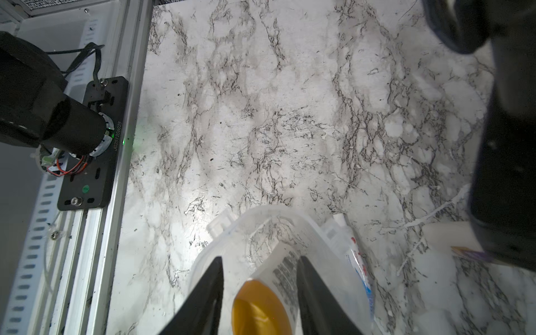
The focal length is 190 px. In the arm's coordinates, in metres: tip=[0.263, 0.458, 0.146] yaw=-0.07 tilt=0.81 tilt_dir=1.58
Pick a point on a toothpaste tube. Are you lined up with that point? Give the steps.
Toothpaste tube: pixel (352, 255)
Spot straight below the gripper: (272, 249)
Offset right in the picture ≈ 0.087 m
Offset up in the picture ≈ -0.004 m
Picture right, in the arm's axes = (cos(yaw), sin(yaw)) = (cos(-0.07), sin(-0.07)) = (0.998, -0.070)
Picture up, in the arm's axes = (-sin(yaw), cos(yaw)) = (0.070, 0.998)
Move = offset right * picture right + offset up * picture up = 0.087 * (0.998, -0.070) + (-0.004) * (0.070, 0.998) = (0.087, -0.010) m
Goal = tip + move = (0.263, 0.458) + (0.087, -0.010) = (0.350, 0.448) m
Distance to move = sqrt(0.087^2 + (-0.010)^2) = 0.088 m
Lined up (within 0.02 m)? 0.088 >= 0.02, so no
